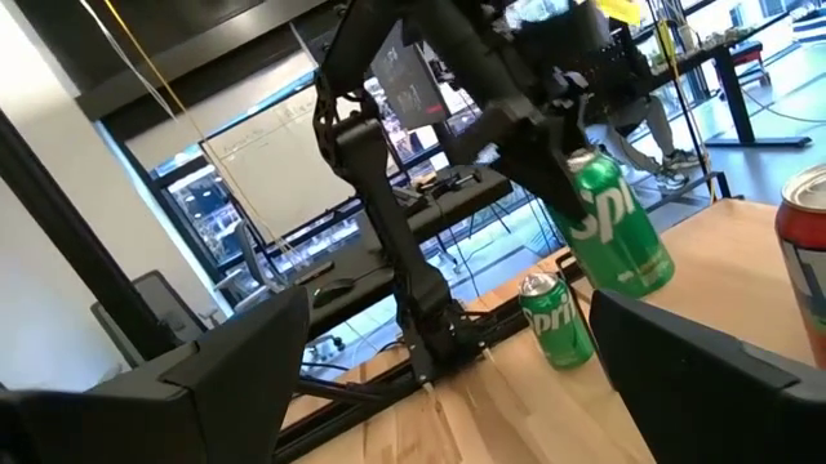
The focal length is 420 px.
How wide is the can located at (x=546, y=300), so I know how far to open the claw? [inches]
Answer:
2.5 inches
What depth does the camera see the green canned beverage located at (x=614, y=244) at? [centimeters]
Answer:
32.0 centimeters
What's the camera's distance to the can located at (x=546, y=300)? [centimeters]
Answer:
51.2 centimeters
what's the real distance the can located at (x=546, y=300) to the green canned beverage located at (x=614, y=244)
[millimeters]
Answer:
206 millimeters
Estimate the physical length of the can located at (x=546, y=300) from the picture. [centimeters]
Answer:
13.4 centimeters
